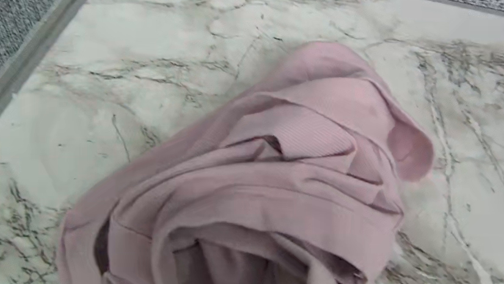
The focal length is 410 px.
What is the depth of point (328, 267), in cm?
22.5
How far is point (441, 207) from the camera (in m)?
0.29
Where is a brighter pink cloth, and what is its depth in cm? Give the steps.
Pixel: (222, 249)
Opposite edges: (112, 175), (370, 280)
Size in pixels = sqrt((370 - 112)^2 + (280 - 175)^2) = 279 px
Real size: about 17.2 cm
Distance = focal length * real size / size in pixels = 410 * 17.2 / 279 = 25.3 cm
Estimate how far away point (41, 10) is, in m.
0.48
